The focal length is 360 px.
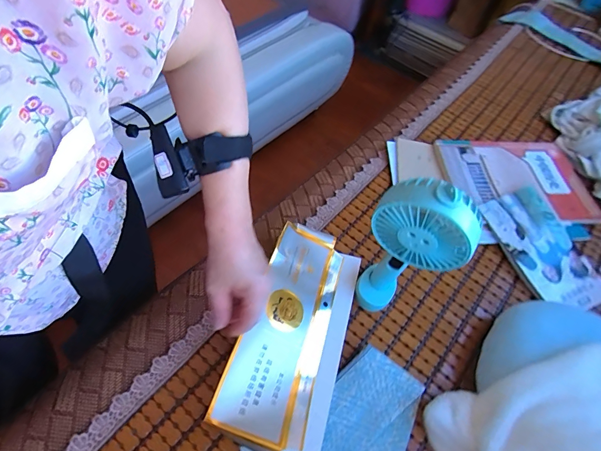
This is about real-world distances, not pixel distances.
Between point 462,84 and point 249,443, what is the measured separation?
2.865 feet

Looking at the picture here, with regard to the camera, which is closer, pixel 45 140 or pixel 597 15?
pixel 45 140

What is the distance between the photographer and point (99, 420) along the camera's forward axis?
0.404m

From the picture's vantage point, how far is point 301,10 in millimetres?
1353

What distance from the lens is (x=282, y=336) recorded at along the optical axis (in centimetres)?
45.0

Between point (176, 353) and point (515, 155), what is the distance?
0.702m

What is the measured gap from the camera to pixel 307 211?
617mm

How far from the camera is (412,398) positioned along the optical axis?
455 millimetres

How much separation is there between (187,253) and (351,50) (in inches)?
42.83

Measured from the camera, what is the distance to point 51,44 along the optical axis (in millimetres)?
156

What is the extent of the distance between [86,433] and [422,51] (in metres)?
1.999

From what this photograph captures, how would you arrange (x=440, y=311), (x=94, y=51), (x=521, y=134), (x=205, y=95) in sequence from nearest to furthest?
(x=94, y=51)
(x=205, y=95)
(x=440, y=311)
(x=521, y=134)

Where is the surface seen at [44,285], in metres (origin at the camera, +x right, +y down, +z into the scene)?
(-0.247, 0.058, 0.326)

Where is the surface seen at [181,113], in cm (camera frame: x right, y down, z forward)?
(-11.6, -10.9, 33.8)

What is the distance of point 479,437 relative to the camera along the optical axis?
409mm

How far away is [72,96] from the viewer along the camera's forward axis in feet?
0.576

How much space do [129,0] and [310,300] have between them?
15.85 inches

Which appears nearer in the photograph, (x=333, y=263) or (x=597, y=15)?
(x=333, y=263)

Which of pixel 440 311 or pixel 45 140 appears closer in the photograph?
pixel 45 140

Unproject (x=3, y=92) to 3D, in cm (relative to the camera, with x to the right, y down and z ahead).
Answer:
(-13.1, -5.8, 14.8)

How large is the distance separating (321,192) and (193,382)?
37.2cm

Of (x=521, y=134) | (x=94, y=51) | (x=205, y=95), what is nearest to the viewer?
(x=94, y=51)

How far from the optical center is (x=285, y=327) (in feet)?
1.501
